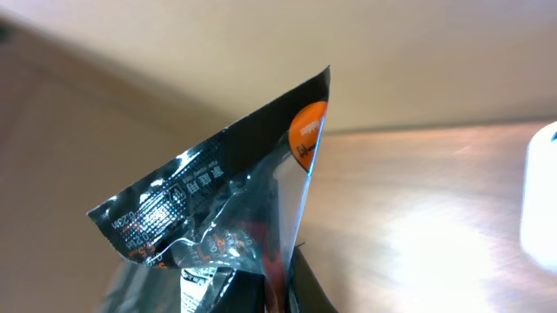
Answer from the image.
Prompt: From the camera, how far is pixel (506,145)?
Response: 33.4 cm

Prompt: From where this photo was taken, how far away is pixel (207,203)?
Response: 7.9 cm

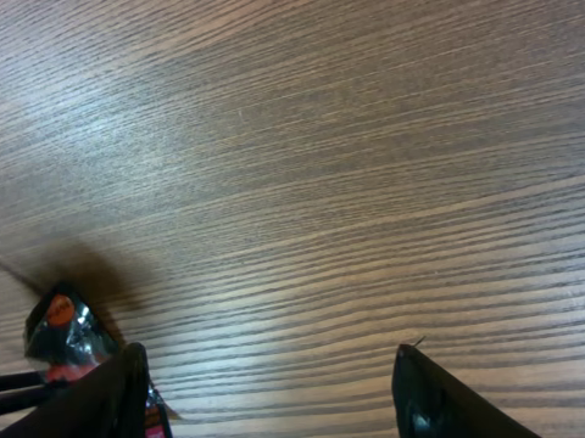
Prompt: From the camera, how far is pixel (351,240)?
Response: 23.3 cm

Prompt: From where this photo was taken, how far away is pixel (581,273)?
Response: 21.8 cm

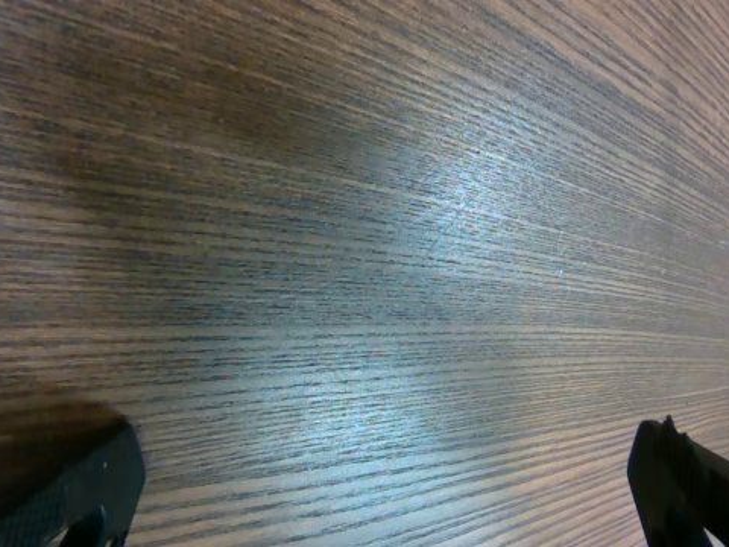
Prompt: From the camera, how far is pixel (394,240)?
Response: 11.9 cm

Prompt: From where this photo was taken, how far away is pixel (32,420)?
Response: 8.8 cm

